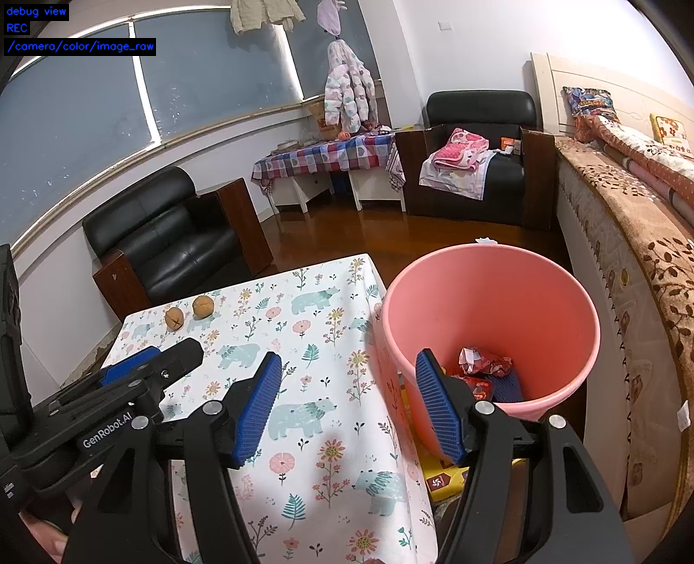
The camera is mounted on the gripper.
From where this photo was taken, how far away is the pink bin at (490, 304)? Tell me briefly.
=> 321 millimetres from the camera.
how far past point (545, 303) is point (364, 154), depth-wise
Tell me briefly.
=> 1254 millimetres, approximately.
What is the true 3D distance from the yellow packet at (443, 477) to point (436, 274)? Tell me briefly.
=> About 279 millimetres.
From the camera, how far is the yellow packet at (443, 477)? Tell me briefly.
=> Depth: 280 millimetres.
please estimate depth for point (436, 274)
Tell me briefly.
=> It's roughly 305 millimetres from the lens.
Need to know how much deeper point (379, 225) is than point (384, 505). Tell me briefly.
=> Roughly 1481 millimetres farther from the camera.
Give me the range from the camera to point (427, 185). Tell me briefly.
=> Depth: 1350 millimetres.
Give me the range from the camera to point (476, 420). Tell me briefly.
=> Roughly 66 millimetres from the viewpoint.
